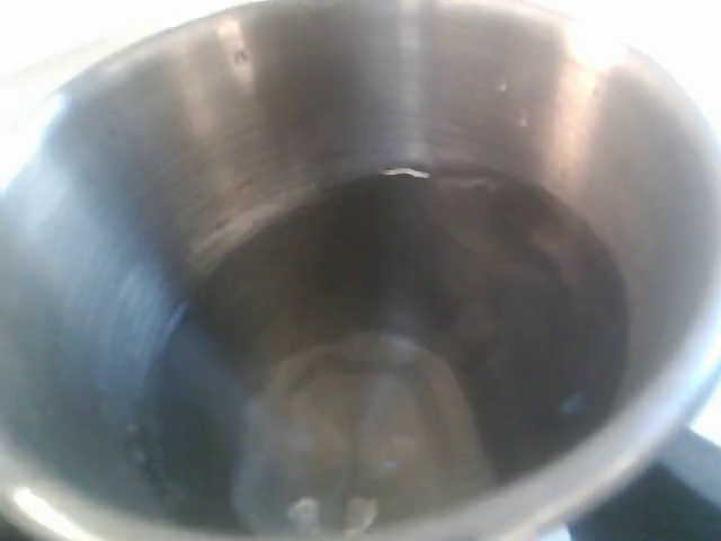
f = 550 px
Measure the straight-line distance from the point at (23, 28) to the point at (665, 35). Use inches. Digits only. 18.5
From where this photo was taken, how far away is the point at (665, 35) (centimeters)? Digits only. 29.8
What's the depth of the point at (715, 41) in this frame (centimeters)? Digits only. 28.7
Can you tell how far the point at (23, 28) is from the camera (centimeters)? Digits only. 45.7
